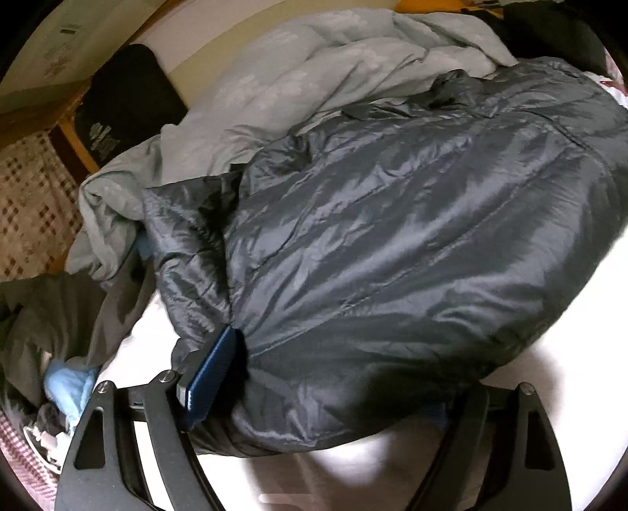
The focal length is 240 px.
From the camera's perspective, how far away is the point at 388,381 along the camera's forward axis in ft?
0.22

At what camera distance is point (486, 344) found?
6.2cm

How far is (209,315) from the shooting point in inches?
4.56

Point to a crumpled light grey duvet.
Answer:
(306, 79)

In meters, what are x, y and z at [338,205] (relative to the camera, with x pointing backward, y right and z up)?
(-0.120, 0.013, 0.029)

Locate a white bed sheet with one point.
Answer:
[568, 353]

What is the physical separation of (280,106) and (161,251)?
1.297 ft

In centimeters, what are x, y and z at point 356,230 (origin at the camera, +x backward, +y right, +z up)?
(-10.6, 2.0, 1.4)

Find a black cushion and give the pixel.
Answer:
(125,102)

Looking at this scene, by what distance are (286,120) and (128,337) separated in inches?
18.70

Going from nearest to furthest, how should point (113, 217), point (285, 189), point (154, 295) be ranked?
1. point (285, 189)
2. point (154, 295)
3. point (113, 217)

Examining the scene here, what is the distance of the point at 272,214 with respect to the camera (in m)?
0.14

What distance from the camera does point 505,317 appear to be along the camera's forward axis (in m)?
0.06

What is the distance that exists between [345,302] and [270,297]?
3.5 cm

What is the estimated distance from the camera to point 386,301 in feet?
0.28

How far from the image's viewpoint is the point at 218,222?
15.2 cm

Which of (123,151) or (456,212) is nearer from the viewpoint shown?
(456,212)

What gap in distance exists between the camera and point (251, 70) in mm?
416

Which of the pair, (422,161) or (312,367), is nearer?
(312,367)

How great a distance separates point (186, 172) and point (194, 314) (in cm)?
46.7
